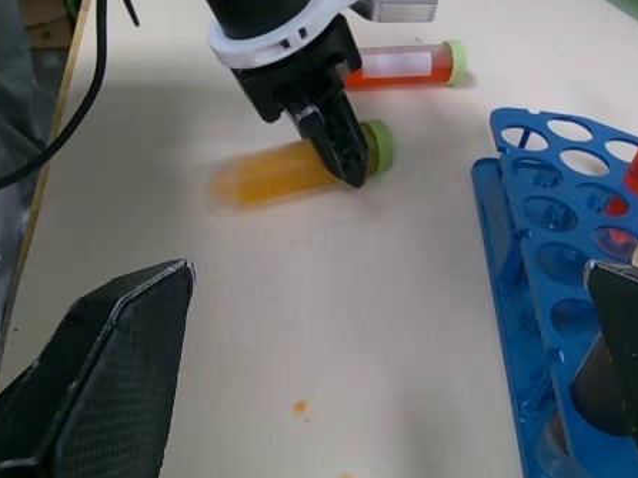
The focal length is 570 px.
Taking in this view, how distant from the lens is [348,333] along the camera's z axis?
0.265 meters

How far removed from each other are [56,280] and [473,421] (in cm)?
20.6

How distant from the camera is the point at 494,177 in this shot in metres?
0.344

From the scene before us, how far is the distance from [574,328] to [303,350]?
0.117m

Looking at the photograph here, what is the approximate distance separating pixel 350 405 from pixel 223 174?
170mm

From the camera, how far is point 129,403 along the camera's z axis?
7.0cm

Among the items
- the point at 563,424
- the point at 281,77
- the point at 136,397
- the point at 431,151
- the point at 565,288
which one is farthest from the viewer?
the point at 431,151

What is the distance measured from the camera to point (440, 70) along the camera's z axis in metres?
0.436

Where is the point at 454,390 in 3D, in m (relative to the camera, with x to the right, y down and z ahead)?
(0.060, 0.067, 0.246)

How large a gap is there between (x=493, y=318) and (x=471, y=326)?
1.3 cm

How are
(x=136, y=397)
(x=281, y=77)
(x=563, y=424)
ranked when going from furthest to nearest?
(x=281, y=77) → (x=563, y=424) → (x=136, y=397)

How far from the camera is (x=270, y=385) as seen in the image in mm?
241

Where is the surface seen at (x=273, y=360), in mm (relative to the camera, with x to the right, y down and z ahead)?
(-20, 54, 251)

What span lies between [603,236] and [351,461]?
0.537 feet

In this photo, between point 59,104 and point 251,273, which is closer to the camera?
point 251,273

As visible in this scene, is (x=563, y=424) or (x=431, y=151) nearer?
(x=563, y=424)

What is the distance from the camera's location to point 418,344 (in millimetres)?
263

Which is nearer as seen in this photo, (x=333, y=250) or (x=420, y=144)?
(x=333, y=250)

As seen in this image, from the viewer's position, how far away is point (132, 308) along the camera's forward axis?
0.074 m

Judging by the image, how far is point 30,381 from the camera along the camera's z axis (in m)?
0.062

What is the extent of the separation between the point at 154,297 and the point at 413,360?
0.633 feet

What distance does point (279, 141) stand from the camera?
0.374 m

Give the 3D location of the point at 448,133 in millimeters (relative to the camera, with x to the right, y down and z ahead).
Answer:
(93, -75, 399)
